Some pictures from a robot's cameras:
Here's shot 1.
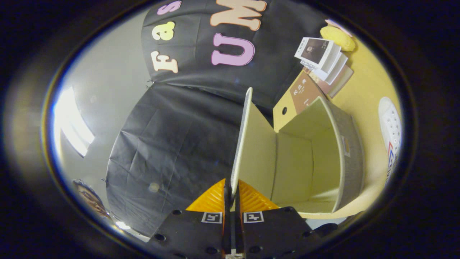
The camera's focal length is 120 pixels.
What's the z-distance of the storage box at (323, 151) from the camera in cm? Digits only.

29.0

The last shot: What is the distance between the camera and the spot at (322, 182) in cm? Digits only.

24.8

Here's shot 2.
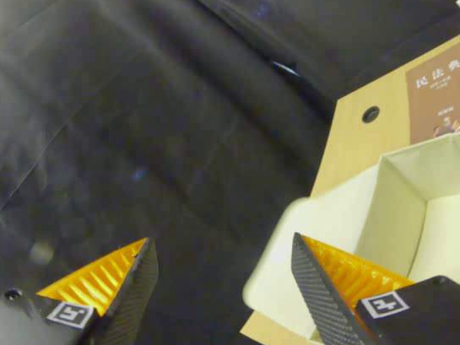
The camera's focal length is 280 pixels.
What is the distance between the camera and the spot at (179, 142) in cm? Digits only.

74.4

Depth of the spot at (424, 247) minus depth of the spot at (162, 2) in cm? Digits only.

-43.6

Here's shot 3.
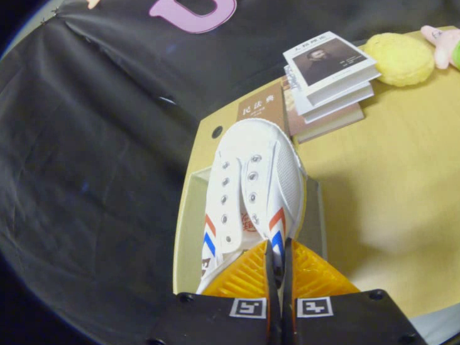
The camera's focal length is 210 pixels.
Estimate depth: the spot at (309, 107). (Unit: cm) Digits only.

38.6

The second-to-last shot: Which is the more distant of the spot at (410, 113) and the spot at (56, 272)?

spot at (56, 272)

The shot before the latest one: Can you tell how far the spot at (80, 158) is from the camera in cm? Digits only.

63.9

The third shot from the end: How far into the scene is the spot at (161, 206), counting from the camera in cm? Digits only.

58.5

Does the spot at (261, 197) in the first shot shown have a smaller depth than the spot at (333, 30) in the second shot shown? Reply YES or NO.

YES

